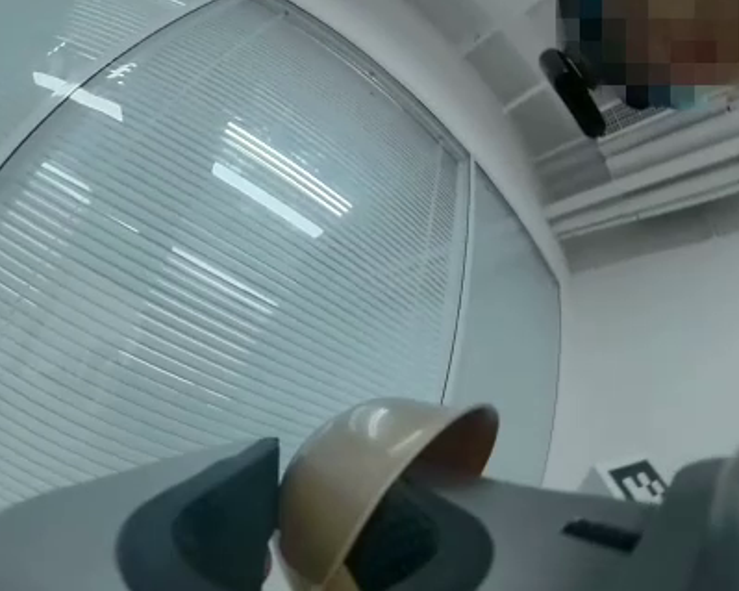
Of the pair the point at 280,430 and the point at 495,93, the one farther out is the point at 495,93.
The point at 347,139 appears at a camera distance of 71.4 cm.
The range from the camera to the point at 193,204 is 41.5 cm.
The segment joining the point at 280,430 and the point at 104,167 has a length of 56.8 cm.
